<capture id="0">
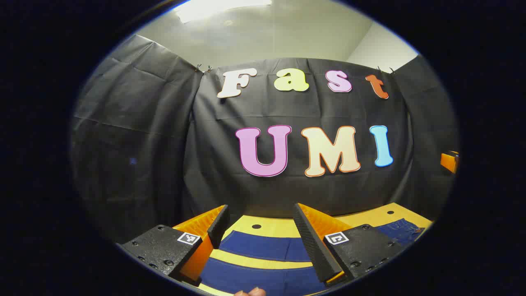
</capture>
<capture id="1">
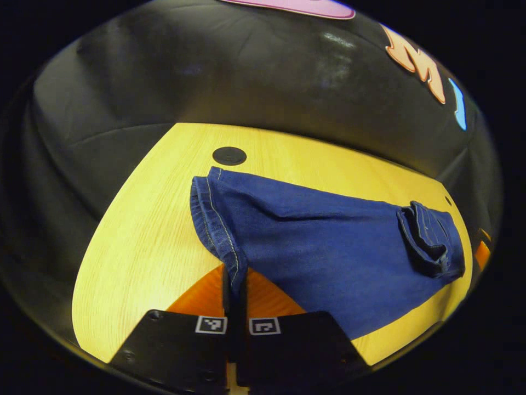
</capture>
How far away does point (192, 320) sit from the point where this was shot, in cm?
5.9 cm
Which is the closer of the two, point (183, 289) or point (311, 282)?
Point (183, 289)
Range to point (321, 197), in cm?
26.1 cm
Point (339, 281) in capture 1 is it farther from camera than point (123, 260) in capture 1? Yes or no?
Yes
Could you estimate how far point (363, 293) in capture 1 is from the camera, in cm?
16.1 cm
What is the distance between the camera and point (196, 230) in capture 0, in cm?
7.6 cm
